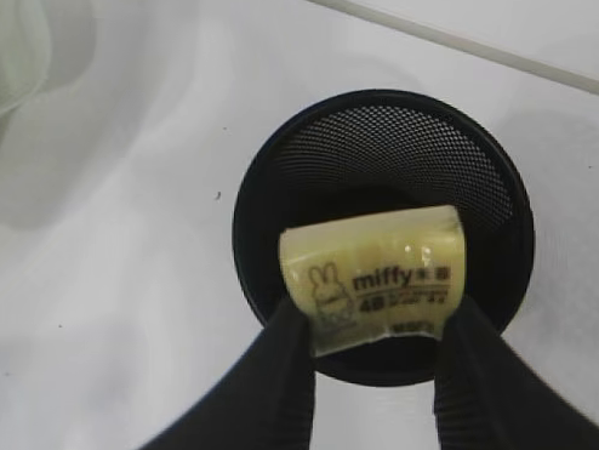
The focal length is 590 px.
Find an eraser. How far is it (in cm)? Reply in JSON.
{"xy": [372, 272], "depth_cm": 10.4}
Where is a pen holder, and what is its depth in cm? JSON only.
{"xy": [383, 170], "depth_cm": 23.8}
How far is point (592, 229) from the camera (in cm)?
27.0
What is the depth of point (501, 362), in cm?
8.9
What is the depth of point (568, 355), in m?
0.254
